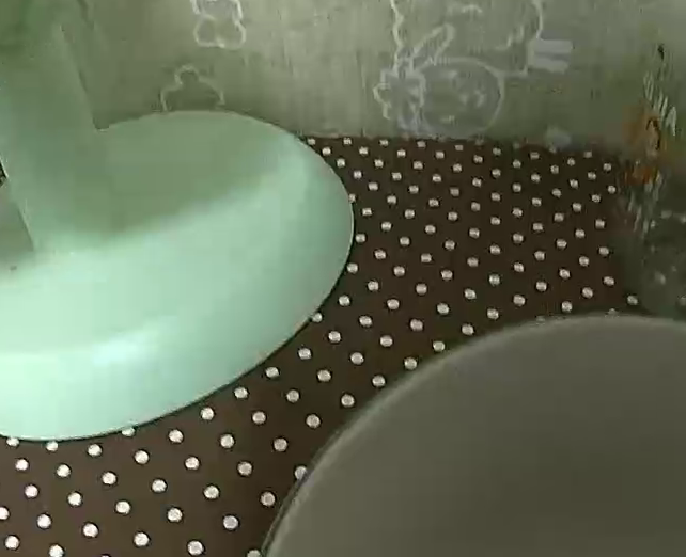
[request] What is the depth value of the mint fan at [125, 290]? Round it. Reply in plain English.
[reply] Somewhere near 20 cm.
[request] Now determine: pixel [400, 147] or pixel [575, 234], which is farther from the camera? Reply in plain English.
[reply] Pixel [400, 147], it's more distant.
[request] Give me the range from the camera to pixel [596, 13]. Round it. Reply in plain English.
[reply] 24 cm from the camera.
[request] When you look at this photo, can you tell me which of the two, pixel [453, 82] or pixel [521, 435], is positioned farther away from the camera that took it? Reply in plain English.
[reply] Farther: pixel [453, 82]
